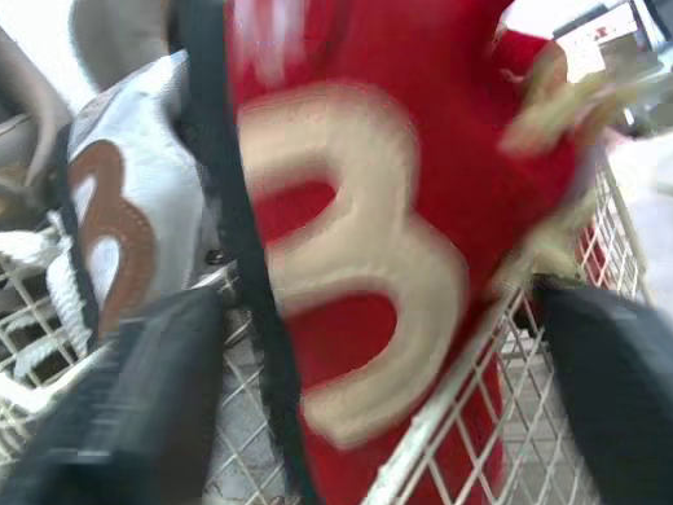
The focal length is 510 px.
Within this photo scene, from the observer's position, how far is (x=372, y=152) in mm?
86

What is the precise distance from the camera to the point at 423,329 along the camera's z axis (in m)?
0.09

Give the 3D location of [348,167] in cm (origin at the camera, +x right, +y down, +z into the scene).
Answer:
(0.2, -1.4, 8.8)

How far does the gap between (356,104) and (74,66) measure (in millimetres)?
230

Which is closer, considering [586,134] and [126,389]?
[126,389]

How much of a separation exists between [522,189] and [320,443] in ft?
0.22

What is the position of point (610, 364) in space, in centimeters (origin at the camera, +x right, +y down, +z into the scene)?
(4.0, 1.6, 7.6)

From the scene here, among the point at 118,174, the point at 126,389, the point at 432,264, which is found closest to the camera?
the point at 126,389

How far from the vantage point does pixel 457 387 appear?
0.325 ft

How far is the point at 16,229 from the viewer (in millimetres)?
168

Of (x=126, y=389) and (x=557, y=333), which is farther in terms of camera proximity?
(x=557, y=333)

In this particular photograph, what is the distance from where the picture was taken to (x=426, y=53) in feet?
0.27

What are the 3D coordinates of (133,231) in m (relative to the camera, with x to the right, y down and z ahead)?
(-0.055, -0.006, 0.140)

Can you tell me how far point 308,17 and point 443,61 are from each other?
2.2 centimetres

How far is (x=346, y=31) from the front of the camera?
0.08 metres

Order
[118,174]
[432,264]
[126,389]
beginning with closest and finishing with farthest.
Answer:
1. [126,389]
2. [432,264]
3. [118,174]

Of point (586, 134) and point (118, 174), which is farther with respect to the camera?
point (118, 174)

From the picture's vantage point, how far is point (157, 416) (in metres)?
0.06

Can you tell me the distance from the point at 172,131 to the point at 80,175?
33mm

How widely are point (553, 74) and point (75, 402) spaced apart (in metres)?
0.09

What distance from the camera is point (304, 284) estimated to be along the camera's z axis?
0.10m

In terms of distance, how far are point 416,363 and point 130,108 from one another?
0.12 metres

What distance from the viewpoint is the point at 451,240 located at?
0.09 m
